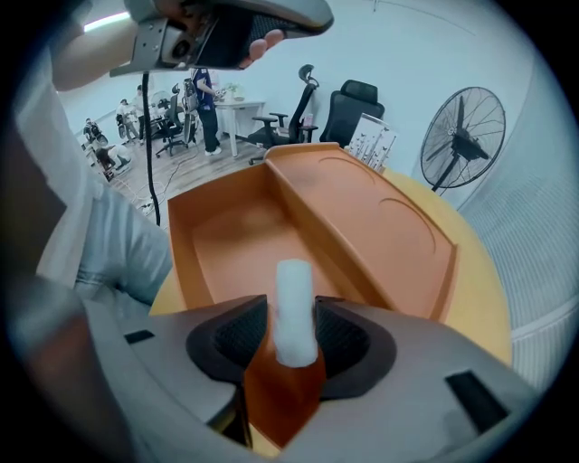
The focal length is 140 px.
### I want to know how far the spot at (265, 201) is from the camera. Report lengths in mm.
I'd say 204 mm.

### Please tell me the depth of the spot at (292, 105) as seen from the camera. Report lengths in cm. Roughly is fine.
139 cm from the camera.

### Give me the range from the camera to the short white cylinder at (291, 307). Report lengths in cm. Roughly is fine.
9 cm or so.

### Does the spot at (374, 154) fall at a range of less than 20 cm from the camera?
no

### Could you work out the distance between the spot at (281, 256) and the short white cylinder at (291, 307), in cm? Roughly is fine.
They're about 7 cm apart.

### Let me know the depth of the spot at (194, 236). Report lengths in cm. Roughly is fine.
It's 16 cm away.

